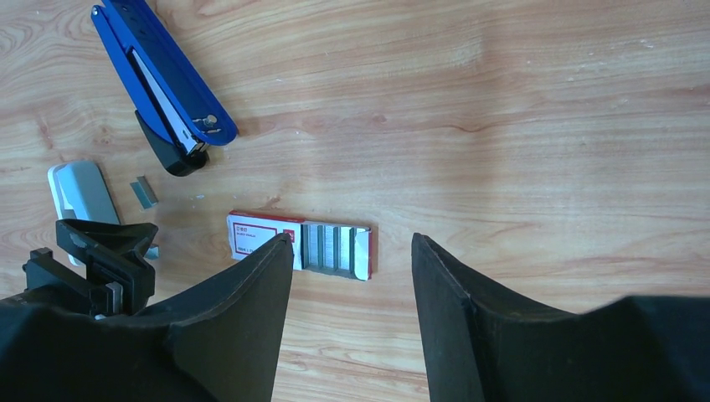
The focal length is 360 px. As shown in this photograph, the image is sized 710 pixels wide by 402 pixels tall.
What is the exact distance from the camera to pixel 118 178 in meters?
0.350

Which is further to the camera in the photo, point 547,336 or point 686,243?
point 686,243

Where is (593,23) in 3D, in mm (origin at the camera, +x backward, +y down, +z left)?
(-189, -93, -128)

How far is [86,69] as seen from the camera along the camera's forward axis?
1.096ft

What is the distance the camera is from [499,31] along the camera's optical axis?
8.09 inches

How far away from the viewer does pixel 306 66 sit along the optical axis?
25.3 cm

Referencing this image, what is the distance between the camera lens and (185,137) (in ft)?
0.910

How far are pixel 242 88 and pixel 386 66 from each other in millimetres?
115

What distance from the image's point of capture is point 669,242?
0.198 metres

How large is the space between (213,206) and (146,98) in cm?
10.0

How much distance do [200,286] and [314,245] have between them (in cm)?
18.1

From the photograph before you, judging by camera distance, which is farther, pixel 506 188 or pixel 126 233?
pixel 126 233

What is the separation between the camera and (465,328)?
2.94 inches

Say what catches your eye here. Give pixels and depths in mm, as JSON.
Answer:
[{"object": "stapler", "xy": [162, 77], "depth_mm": 258}, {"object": "staple box", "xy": [322, 247], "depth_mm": 272}]

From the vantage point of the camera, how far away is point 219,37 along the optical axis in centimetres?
27.4

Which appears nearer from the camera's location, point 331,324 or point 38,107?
point 331,324

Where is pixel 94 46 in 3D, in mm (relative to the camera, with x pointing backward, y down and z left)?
(-324, -139, 235)

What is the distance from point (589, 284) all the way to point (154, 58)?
1.090 feet
